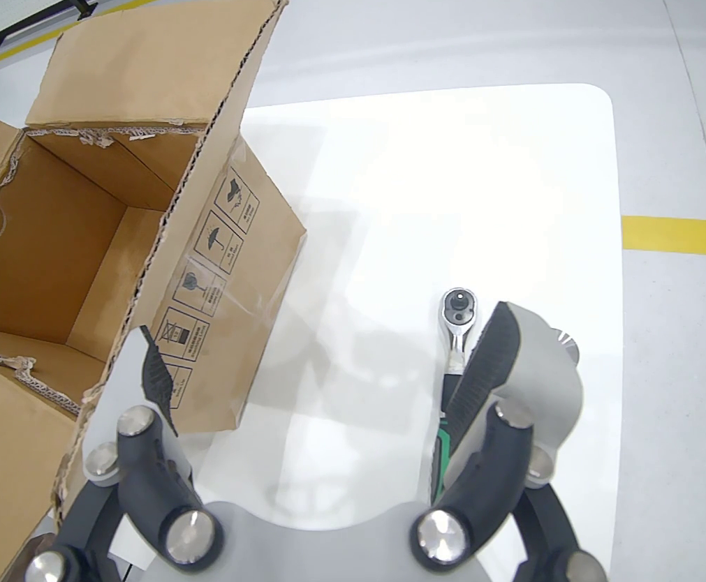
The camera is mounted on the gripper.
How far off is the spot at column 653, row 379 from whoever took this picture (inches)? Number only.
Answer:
28.8
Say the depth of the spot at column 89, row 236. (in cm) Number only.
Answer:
40.5
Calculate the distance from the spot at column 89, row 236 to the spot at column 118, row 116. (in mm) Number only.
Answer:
192
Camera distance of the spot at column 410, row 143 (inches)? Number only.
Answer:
15.3
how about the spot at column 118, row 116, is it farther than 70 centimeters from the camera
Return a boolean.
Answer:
false
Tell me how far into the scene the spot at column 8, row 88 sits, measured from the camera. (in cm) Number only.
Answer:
194.5
